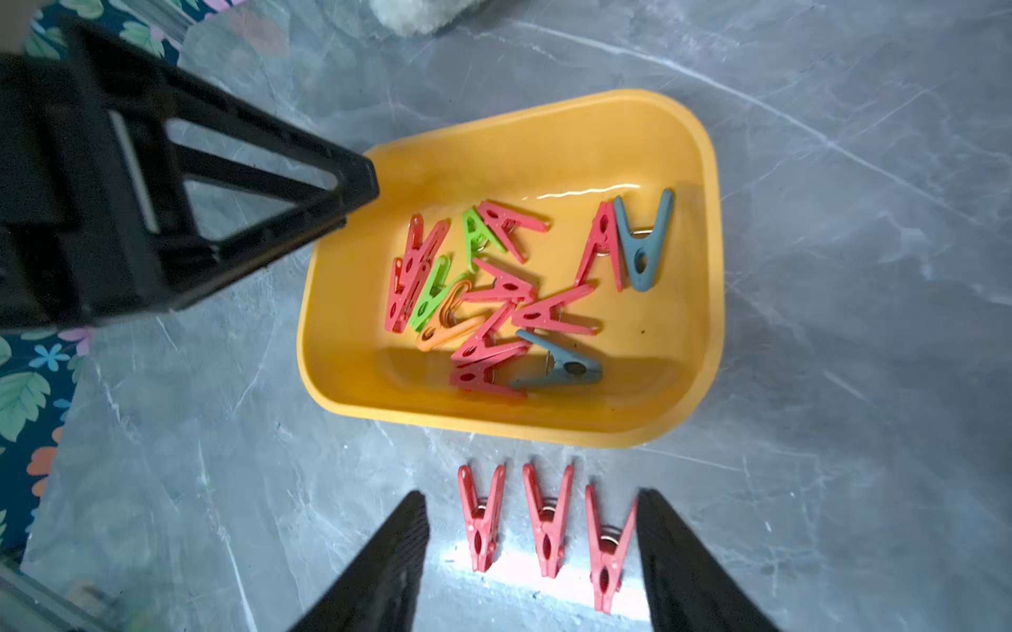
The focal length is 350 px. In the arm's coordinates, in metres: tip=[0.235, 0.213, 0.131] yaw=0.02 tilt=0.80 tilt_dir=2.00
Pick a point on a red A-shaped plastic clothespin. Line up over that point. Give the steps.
Red A-shaped plastic clothespin: at (609, 551)
Where the gripper would land: (601, 455)
Error right in the image ≈ 0.004 m
Error up in the image ≈ -0.043 m
Image right, in the arm's axes = (cos(yaw), sin(yaw)) = (cos(0.02), sin(0.02)) = (1.000, 0.020)
Image up, in the arm's axes = (-sin(yaw), cos(yaw)) = (-0.020, 1.000)
Move = error right × image right + error up × image up = 0.004 × (1.000, 0.020) + (-0.043) × (-0.020, 1.000) = (0.005, -0.043) m
New position = tip + move = (0.235, 0.213) + (0.005, -0.043) = (0.240, 0.170) m
Length of the move = √(0.005² + (-0.043)²) = 0.043 m
Already lined up (within 0.02 m)? 0.043 ≥ 0.02, so no
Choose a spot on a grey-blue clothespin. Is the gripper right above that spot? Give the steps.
Grey-blue clothespin: at (641, 251)
Where the gripper would land: (601, 455)
Error right in the image ≈ 0.031 m
Error up in the image ≈ 0.111 m
Image right, in the arm's axes = (cos(yaw), sin(yaw)) = (cos(0.02), sin(0.02)) = (1.000, 0.020)
Image up, in the arm's axes = (-sin(yaw), cos(yaw)) = (-0.020, 1.000)
Move = error right × image right + error up × image up = 0.031 × (1.000, 0.020) + 0.111 × (-0.020, 1.000) = (0.029, 0.112) m
New position = tip + move = (0.235, 0.213) + (0.029, 0.112) = (0.264, 0.325) m
Length of the move = √(0.029² + 0.112²) = 0.116 m
Lined up (within 0.02 m)? 0.116 ≥ 0.02, so no
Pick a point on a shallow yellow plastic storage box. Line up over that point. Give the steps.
Shallow yellow plastic storage box: at (553, 159)
Where the gripper would land: (601, 455)
Error right in the image ≈ -0.015 m
Error up in the image ≈ 0.167 m
Image right, in the arm's axes = (cos(yaw), sin(yaw)) = (cos(0.02), sin(0.02)) = (1.000, 0.020)
Image up, in the arm's axes = (-sin(yaw), cos(yaw)) = (-0.020, 1.000)
Move = error right × image right + error up × image up = -0.015 × (1.000, 0.020) + 0.167 × (-0.020, 1.000) = (-0.018, 0.167) m
New position = tip + move = (0.235, 0.213) + (-0.018, 0.167) = (0.217, 0.380) m
Length of the move = √((-0.018)² + 0.167²) = 0.168 m
Already lined up (within 0.02 m)? 0.168 ≥ 0.02, so no
